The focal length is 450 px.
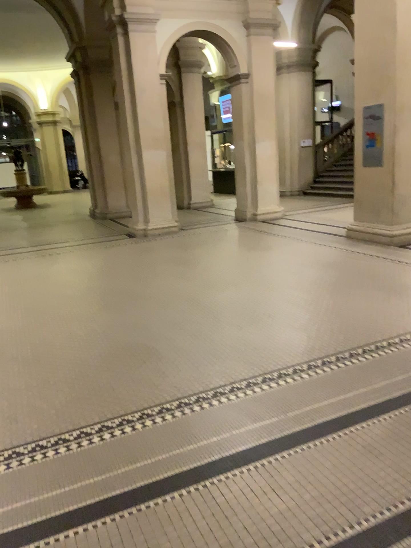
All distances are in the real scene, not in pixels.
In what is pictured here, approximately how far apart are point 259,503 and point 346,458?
541 millimetres

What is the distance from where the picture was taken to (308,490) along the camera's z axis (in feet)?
6.84

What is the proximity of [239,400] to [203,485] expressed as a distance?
789 millimetres

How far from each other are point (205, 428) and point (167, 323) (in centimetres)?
179

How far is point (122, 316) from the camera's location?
180 inches

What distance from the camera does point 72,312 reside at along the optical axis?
4801 millimetres

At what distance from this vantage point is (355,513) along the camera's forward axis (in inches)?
75.7

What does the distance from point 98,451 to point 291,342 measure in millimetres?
1816

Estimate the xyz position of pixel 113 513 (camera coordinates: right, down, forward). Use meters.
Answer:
(-0.41, 1.10, 2.03)

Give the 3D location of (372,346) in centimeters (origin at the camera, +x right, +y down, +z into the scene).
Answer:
(129, 61, 349)

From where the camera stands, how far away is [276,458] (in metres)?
2.32

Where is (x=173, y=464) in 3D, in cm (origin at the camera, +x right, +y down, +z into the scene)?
(-16, 101, 233)

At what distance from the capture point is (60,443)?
257cm

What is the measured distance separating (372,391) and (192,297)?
249cm

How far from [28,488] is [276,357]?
192cm

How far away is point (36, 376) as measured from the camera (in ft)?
11.2

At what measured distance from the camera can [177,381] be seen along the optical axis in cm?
321

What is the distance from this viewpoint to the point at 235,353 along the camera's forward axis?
3588 mm
